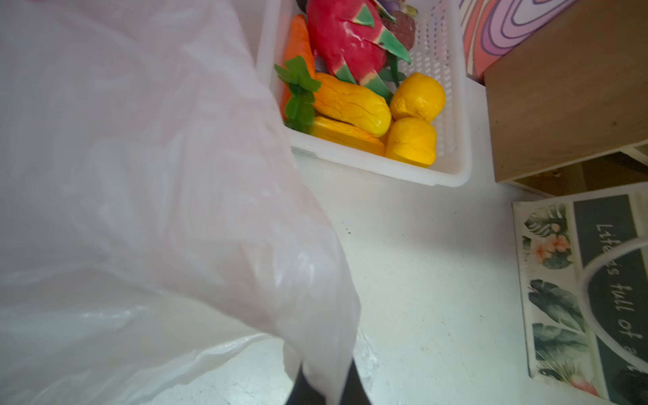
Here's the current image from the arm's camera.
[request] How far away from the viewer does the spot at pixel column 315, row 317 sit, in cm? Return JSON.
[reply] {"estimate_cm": 13.7}
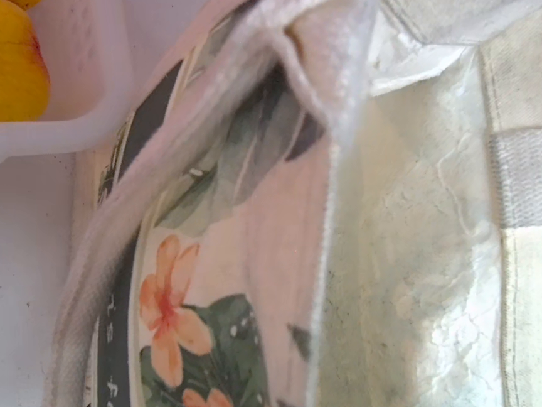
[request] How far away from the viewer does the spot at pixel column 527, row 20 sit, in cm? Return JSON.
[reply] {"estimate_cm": 15.7}
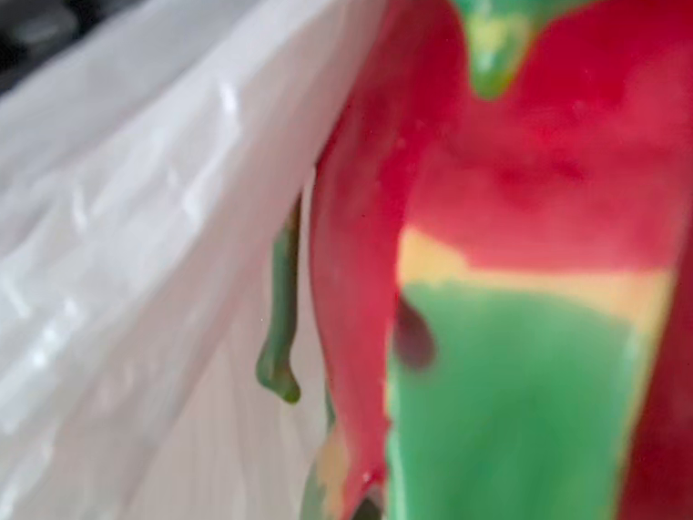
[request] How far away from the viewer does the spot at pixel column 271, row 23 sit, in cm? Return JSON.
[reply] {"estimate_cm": 6.0}
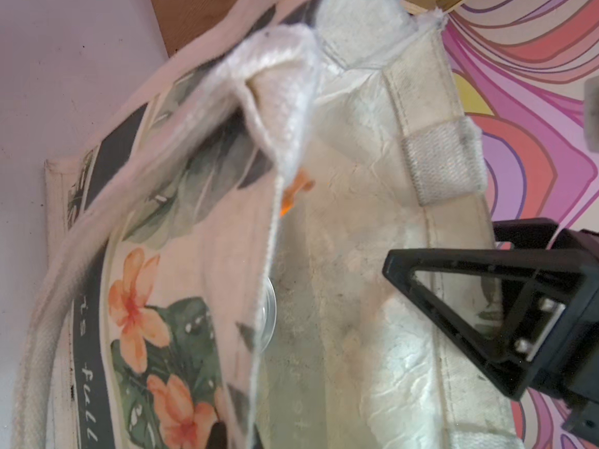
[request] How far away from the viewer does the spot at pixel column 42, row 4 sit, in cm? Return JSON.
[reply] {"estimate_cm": 28.2}
